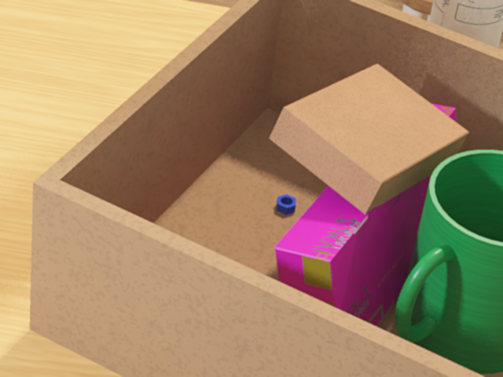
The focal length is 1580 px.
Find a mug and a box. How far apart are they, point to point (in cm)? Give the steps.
Mug: at (459, 265), depth: about 94.2 cm
Box: at (368, 137), depth: about 97.4 cm
Difference in the image plane: about 9.4 cm
Depth difference = 97.4 - 94.2 = 3.2 cm
Distance = sqrt(difference in the image plane^2 + depth difference^2) = sqrt(9.4^2 + 3.2^2) = 9.9 cm
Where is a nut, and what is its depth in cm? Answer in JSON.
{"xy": [287, 201], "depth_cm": 109.4}
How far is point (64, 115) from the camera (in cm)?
115.1
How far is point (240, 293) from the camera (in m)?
0.868
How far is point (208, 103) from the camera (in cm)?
106.9
